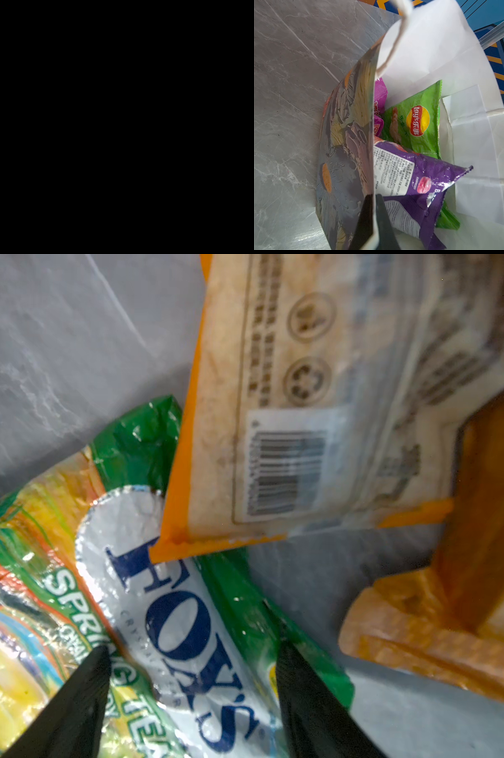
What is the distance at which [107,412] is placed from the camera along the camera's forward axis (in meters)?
0.09

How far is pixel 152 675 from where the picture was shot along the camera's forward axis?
3.10 inches

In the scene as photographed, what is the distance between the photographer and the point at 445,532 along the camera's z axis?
3.55 inches

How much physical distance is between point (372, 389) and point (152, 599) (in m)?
0.07

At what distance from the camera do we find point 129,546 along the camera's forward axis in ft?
0.24

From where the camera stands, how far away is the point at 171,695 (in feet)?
0.26

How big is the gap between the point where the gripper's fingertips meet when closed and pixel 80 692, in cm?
3.5

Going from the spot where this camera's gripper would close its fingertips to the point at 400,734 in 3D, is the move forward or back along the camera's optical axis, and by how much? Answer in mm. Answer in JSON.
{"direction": "forward", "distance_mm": 18}

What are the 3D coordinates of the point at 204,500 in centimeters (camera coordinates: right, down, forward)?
(-1.2, -0.1, 6.5)

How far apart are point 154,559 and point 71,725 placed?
1.61 inches

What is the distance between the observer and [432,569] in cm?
8.9

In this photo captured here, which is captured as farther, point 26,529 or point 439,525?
point 439,525

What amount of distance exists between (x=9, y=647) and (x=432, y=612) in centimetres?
12.4

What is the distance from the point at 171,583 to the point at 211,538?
0.067ft

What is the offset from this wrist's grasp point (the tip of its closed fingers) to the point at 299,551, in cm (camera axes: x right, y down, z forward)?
(3.6, -3.4, 0.4)

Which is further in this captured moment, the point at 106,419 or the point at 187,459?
the point at 106,419

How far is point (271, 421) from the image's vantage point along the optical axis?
61 mm

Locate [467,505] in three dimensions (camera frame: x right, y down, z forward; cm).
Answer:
(5.2, 0.0, 8.3)

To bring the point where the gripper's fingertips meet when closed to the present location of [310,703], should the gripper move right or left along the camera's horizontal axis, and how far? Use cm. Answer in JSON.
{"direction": "right", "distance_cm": 3.5}

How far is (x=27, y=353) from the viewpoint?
8.7 cm

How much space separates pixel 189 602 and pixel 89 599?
0.03m

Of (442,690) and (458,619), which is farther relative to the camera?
(442,690)

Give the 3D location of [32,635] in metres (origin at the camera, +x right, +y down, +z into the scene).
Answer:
(-0.068, 0.038, 0.076)

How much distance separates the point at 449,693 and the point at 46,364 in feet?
0.56

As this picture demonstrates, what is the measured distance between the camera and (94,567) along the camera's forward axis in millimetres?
73
